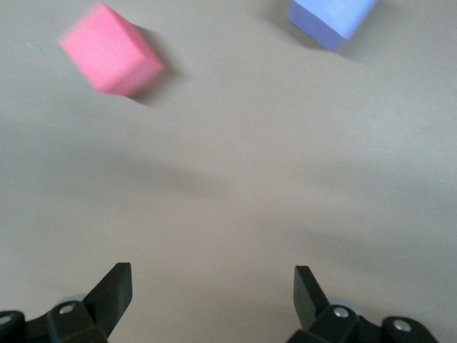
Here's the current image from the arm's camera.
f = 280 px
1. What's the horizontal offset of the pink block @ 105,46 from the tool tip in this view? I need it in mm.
For the pink block @ 105,46: 111 mm left.
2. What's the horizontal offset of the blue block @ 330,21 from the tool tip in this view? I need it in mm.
For the blue block @ 330,21: 98 mm right.
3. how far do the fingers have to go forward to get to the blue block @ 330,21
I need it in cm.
Around 9.3 cm to go.
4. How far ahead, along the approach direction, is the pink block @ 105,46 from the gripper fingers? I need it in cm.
The pink block @ 105,46: 11.7 cm.
